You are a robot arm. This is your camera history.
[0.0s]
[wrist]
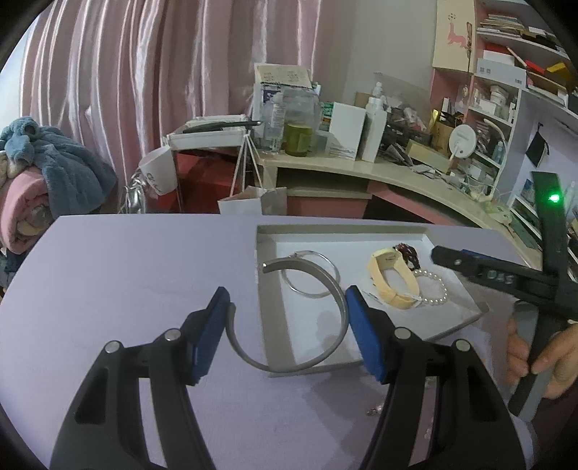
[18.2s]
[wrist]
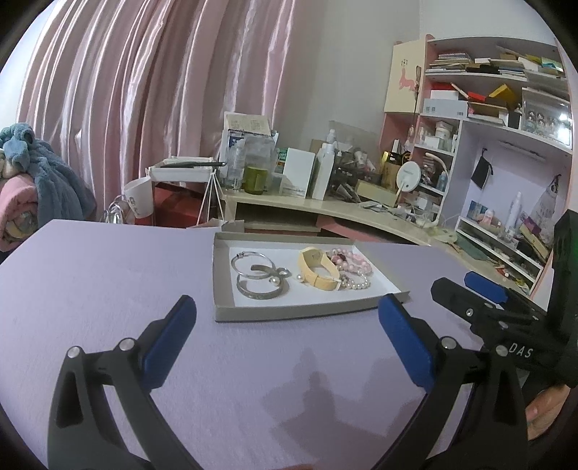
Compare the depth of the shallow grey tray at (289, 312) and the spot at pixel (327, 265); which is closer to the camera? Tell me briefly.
Going with the shallow grey tray at (289, 312).
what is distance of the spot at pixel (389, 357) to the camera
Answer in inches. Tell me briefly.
Roughly 8.6 inches.
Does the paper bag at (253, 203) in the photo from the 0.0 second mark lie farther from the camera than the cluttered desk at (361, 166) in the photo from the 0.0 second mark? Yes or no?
No
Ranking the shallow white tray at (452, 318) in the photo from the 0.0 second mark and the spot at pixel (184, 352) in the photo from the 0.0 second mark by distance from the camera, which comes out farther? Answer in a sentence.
The shallow white tray at (452, 318) in the photo from the 0.0 second mark is further away.
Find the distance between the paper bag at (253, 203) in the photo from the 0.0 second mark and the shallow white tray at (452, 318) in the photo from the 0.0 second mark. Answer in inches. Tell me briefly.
About 19.5 inches, straight-line.
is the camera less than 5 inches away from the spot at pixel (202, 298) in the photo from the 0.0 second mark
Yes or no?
No
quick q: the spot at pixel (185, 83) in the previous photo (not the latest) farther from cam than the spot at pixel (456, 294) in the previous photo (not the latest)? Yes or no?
Yes
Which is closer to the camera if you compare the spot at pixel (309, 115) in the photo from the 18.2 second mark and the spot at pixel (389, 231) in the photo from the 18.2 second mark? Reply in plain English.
Should be the spot at pixel (389, 231) in the photo from the 18.2 second mark.
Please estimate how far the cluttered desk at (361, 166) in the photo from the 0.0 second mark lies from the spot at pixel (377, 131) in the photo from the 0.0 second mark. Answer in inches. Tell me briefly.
About 6.0 inches apart.
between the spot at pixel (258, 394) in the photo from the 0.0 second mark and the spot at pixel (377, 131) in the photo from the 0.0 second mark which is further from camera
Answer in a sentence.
The more distant is the spot at pixel (377, 131) in the photo from the 0.0 second mark.
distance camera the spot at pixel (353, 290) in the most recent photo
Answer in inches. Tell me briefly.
Somewhere near 13.3 inches.
